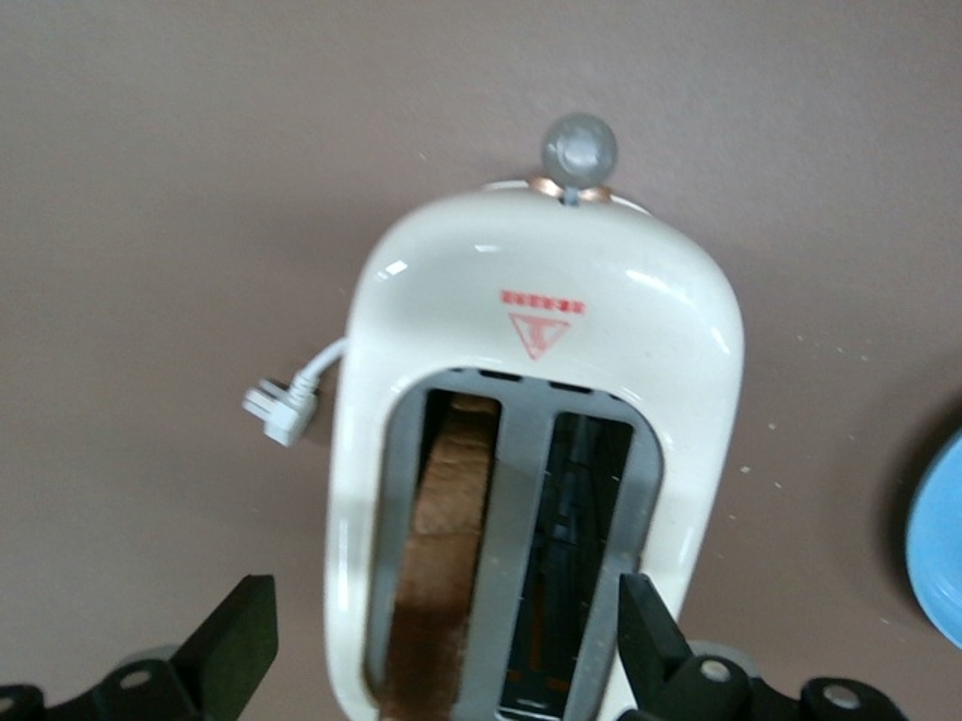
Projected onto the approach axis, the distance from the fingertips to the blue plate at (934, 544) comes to 16.0 cm.
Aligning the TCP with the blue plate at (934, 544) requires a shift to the right.
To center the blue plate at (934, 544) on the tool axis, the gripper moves 26.5 cm right and 5.3 cm down.
